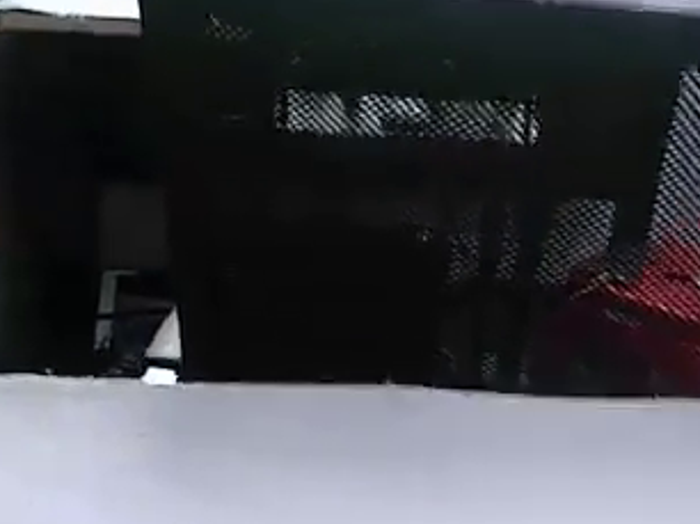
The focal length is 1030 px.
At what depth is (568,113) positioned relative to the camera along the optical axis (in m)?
0.588

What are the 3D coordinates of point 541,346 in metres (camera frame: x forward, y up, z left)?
(0.666, -0.055, -0.124)

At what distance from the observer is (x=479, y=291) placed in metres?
0.658

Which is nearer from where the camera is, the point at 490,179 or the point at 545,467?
the point at 545,467

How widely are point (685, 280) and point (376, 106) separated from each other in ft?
0.718

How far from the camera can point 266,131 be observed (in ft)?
2.034

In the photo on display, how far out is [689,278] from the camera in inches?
25.11

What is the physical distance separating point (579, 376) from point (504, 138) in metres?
0.171

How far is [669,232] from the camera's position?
624 millimetres

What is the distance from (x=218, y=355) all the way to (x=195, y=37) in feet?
0.710

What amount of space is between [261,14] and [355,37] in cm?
5.3

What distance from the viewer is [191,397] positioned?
476 millimetres

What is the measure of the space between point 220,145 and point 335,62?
3.51 inches

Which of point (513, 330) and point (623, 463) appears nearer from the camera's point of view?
point (623, 463)

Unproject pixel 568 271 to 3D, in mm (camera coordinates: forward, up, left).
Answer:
(644, -6, -136)

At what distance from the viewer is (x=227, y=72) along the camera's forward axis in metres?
0.600

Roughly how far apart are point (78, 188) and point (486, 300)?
1581 mm

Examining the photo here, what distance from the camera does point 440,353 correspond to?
2.221ft

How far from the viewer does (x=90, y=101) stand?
2.044 meters

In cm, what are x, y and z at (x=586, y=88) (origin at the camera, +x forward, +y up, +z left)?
(57.7, 9.4, -12.9)
